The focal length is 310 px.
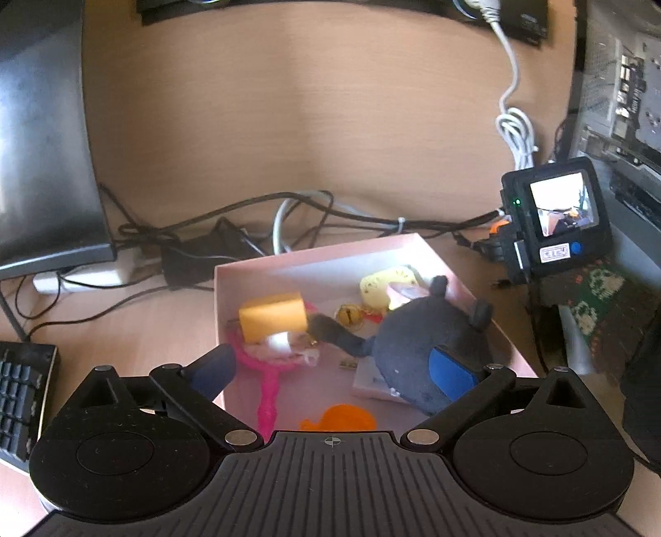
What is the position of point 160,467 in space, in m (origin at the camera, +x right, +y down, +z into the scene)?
(-0.034, 0.039, 0.045)

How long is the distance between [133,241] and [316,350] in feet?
0.985

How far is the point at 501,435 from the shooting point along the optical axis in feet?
0.182

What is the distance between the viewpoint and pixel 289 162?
0.344 metres

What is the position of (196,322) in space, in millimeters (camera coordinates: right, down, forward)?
(-138, 51, 291)

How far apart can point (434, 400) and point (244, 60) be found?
35.0 cm

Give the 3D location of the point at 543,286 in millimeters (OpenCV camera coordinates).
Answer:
(184, 12, 223)

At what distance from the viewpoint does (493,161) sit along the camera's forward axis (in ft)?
1.220

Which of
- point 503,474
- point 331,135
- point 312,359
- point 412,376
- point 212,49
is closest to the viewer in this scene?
point 503,474

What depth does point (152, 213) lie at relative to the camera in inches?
13.68

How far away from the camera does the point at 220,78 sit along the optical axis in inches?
10.55

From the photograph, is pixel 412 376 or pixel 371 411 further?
pixel 371 411

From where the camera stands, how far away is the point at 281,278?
27.6cm

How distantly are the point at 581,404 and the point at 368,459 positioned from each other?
66mm

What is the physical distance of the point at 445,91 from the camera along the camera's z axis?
30.8 centimetres

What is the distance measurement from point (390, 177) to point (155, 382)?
1.165 feet

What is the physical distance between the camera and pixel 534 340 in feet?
0.884

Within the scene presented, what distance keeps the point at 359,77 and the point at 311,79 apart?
0.053 m

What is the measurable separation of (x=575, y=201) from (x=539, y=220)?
3.8 cm

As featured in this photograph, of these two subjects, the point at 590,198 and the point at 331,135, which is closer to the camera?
the point at 590,198

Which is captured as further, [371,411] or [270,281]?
[270,281]

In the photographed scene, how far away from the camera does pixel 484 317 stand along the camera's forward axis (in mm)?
175

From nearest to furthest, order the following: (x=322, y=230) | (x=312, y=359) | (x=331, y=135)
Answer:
(x=312, y=359) < (x=331, y=135) < (x=322, y=230)
